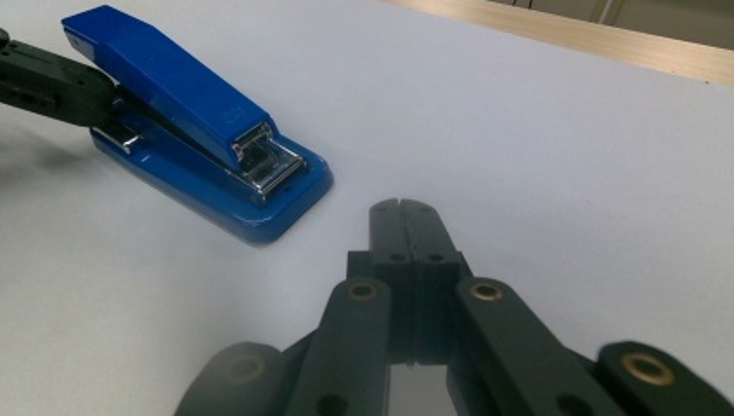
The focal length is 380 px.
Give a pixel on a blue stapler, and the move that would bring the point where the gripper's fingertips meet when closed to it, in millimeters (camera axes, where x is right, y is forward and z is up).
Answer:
(191, 104), offset (-77, 33, 46)

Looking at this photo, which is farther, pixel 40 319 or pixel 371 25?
pixel 371 25

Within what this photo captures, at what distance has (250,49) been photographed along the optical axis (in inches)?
10.33

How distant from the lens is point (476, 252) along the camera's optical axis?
0.145 metres

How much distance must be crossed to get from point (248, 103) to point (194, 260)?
66 mm

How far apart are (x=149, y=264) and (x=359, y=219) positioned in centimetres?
8.5

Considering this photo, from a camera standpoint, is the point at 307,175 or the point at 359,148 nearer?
the point at 307,175

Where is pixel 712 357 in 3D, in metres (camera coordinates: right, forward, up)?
(0.107, 0.116, -0.047)

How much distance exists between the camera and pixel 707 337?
0.394 feet

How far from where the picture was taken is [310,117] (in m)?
0.207

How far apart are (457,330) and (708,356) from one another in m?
0.106

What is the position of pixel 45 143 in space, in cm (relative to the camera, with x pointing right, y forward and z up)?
(-17.4, 20.2, 3.5)

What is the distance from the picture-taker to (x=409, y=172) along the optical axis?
17.6 cm

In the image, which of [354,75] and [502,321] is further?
[354,75]

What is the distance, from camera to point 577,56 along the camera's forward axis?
23.8cm

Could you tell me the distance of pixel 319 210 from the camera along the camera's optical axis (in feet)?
0.533

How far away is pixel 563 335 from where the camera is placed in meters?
0.123

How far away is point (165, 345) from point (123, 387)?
0.052 feet
